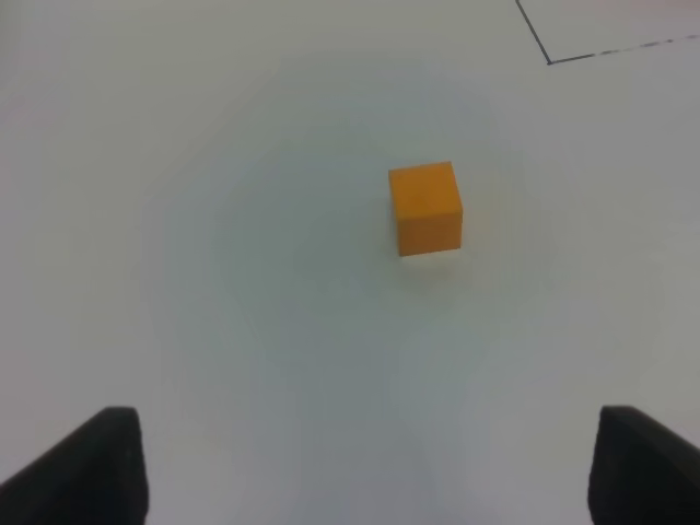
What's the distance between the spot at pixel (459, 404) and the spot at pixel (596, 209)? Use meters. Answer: 0.163 meters
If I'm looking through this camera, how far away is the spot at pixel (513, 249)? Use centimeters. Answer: 42.1 centimeters
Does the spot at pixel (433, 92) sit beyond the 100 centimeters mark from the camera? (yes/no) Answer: no
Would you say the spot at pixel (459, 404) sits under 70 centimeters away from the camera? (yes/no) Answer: yes
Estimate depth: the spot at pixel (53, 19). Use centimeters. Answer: 61.3 centimeters
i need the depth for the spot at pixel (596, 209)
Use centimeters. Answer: 43.3 centimeters
